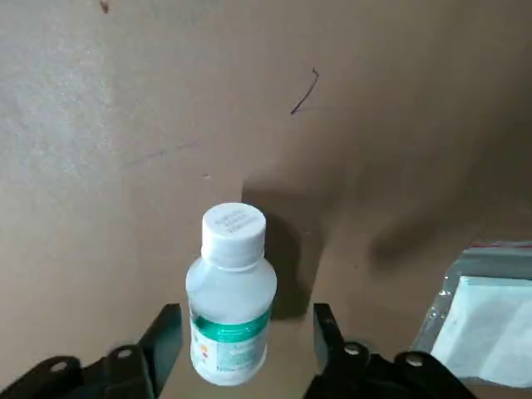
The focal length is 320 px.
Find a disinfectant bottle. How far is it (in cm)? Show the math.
Location: (231, 282)
Edges: (188, 294), (273, 294)
Apparent size = 273 - 188 = 85 px
Actual size ~ 4.1 cm
Depth = focal length * actual size / apparent size = 320 * 4.1 / 85 = 15.4 cm
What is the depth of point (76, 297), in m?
0.218
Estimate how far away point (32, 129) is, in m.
0.155
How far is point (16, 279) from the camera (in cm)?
21.4
